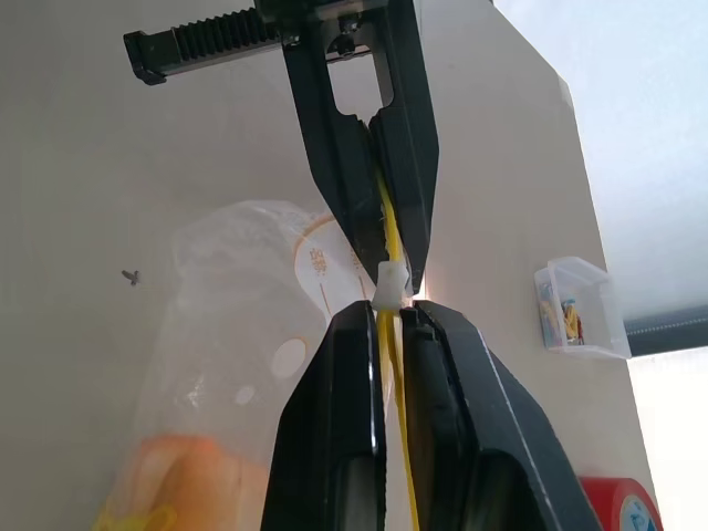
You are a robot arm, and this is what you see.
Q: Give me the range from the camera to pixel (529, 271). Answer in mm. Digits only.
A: 478
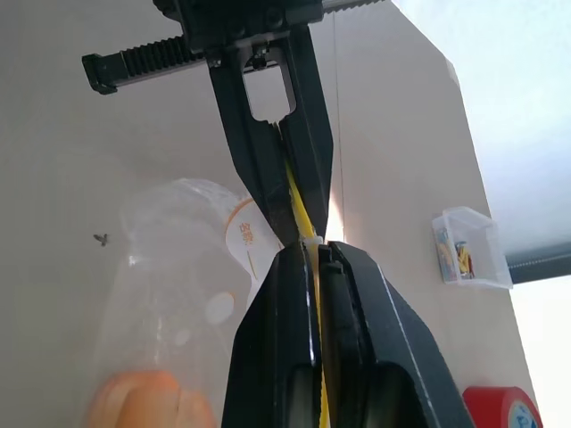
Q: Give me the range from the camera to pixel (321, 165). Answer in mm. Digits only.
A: 115
